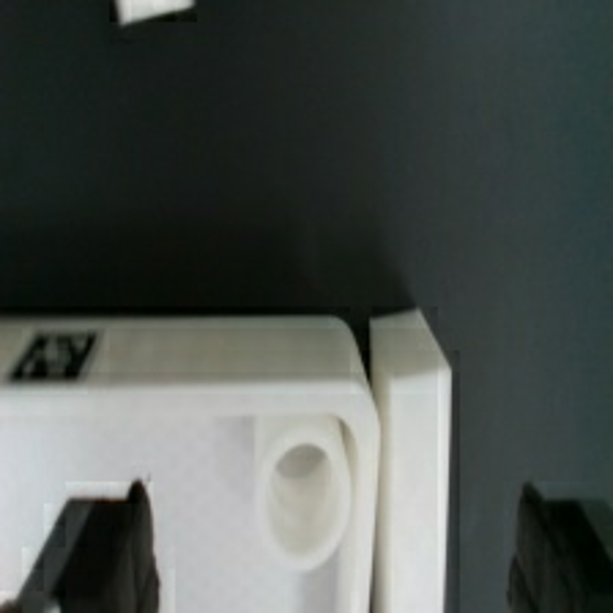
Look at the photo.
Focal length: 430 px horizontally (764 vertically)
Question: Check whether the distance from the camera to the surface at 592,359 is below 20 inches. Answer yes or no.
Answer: yes

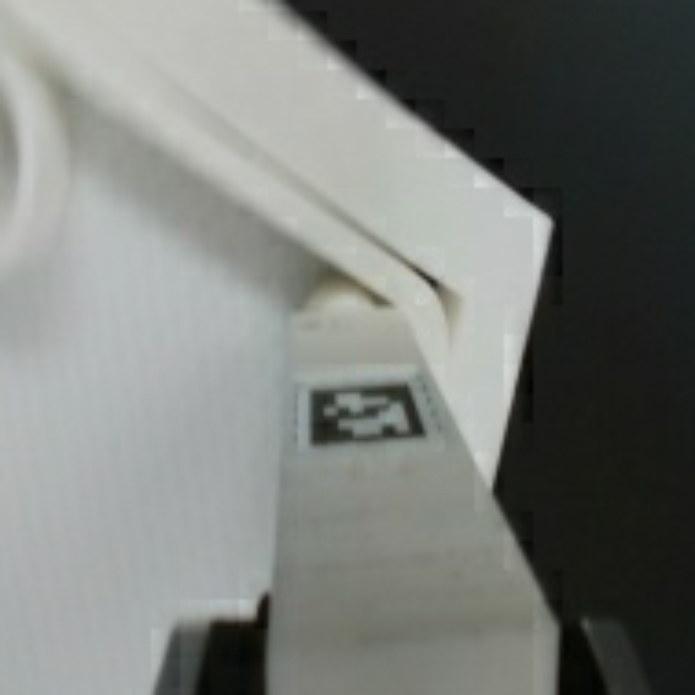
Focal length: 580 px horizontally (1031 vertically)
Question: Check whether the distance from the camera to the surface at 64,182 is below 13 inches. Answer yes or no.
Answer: yes

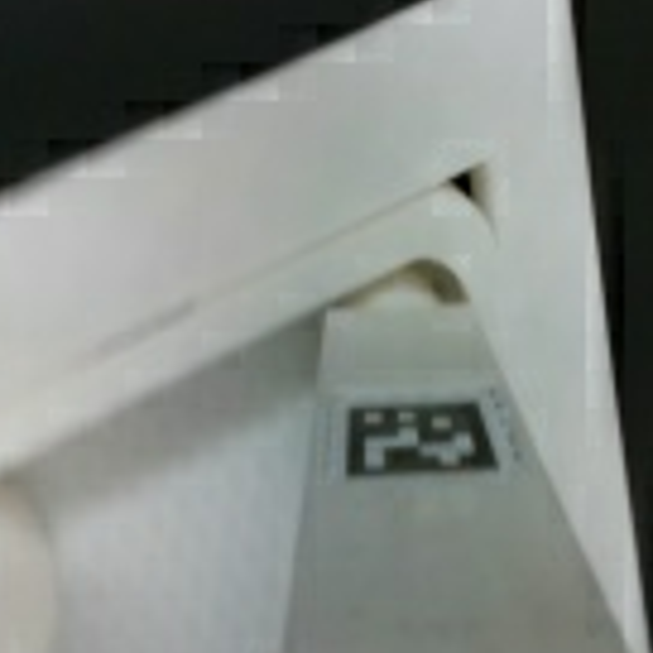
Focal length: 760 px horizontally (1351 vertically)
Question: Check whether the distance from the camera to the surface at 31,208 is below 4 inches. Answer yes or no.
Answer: no

